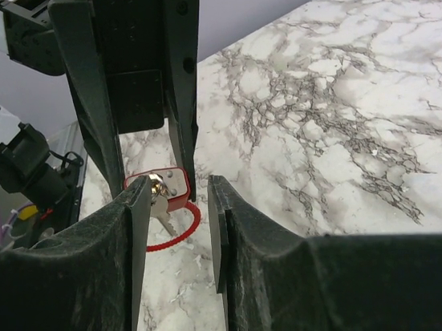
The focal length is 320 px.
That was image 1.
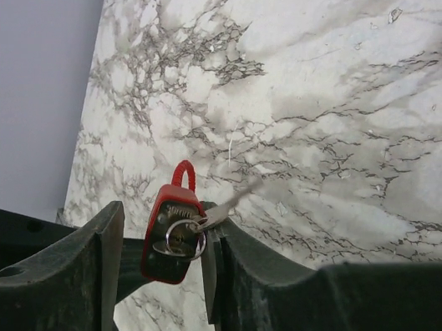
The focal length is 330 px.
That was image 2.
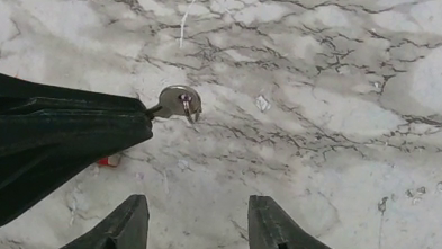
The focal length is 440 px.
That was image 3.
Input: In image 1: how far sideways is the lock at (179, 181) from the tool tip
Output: 0.001 m to the left
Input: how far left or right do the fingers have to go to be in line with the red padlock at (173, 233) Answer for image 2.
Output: 0.005 m to the right
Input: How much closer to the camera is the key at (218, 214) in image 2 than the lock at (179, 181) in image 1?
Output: 0.048 m
